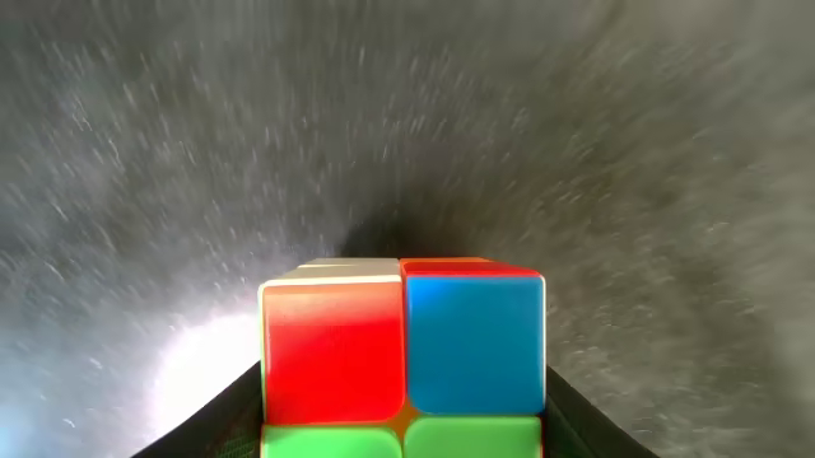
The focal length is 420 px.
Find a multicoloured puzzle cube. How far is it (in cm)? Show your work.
Position in the image: (403, 361)
Edges: (262, 358), (544, 358)
Size in the image = 544 - 262 = 282 px
Physical size ≈ 4.9 cm
Depth = focal length × physical size / size in the image = 420 × 4.9 / 282 = 7.3 cm
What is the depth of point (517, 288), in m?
0.07
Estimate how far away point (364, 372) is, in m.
0.07
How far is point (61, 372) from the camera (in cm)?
13.3
